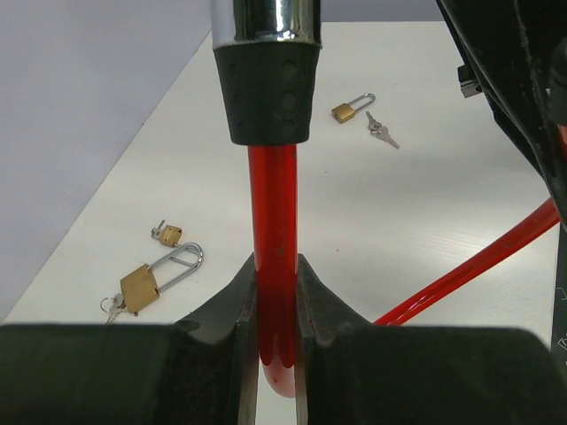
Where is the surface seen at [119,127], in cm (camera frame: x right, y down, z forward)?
(-31.1, -16.9, 63.7)

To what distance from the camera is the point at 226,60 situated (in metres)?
0.076

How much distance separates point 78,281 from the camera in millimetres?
530

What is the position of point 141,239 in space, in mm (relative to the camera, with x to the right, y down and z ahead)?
(-227, 35, 540)

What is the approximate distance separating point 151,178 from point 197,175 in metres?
0.091

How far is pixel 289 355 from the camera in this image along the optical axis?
0.379 ft

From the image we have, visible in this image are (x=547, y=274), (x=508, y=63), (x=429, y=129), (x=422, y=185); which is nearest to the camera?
(x=508, y=63)

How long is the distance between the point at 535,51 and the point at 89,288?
57.9cm

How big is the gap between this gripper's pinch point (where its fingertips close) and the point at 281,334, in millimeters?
42

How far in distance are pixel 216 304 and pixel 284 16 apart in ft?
0.232

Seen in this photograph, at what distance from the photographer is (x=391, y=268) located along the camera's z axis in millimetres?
419

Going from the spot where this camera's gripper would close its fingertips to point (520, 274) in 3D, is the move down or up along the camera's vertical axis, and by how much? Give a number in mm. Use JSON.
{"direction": "down", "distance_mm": 46}

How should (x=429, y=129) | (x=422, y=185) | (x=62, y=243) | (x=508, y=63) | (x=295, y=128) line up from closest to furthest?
(x=295, y=128) < (x=508, y=63) < (x=422, y=185) < (x=429, y=129) < (x=62, y=243)

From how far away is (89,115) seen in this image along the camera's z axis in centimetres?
58.2

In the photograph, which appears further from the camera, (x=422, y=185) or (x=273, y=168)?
(x=422, y=185)

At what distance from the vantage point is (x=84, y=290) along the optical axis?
0.518 meters

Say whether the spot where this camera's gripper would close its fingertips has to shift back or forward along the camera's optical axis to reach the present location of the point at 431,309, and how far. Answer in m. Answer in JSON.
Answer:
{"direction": "forward", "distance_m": 0.235}

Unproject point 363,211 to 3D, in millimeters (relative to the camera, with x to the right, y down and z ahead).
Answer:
(106, -8, 468)

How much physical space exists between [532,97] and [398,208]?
33.1 centimetres

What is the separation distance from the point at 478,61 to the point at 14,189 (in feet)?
1.979

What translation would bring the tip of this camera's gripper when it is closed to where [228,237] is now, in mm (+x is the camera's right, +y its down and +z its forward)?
(-80, 11, 352)

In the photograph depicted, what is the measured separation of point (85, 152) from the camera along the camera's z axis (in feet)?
1.926

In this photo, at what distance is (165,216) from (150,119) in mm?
250

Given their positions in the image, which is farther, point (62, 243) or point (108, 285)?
point (62, 243)

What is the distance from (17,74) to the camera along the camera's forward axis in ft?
1.559

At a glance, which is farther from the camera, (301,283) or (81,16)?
(81,16)

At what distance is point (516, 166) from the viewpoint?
44.4 cm
